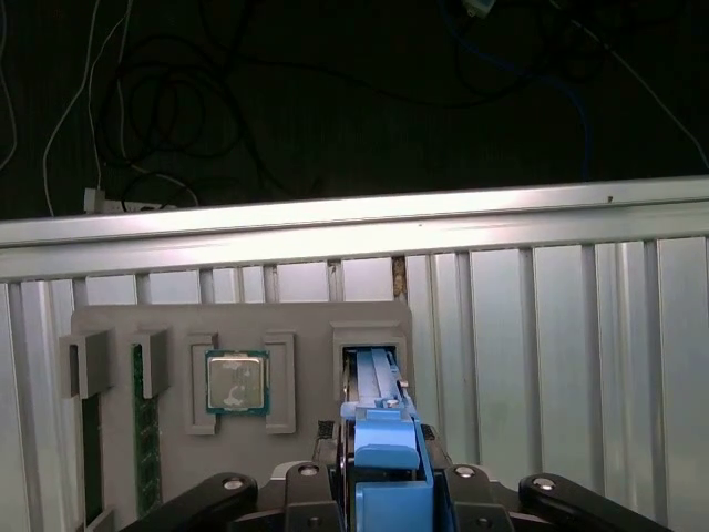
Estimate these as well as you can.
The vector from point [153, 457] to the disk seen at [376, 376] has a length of 16.0 centimeters.
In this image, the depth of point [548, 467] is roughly 27.9 centimeters.
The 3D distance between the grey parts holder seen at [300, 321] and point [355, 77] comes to 97.1 centimeters.
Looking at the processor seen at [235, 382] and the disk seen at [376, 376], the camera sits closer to the disk.
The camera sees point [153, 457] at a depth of 25.7 centimeters.
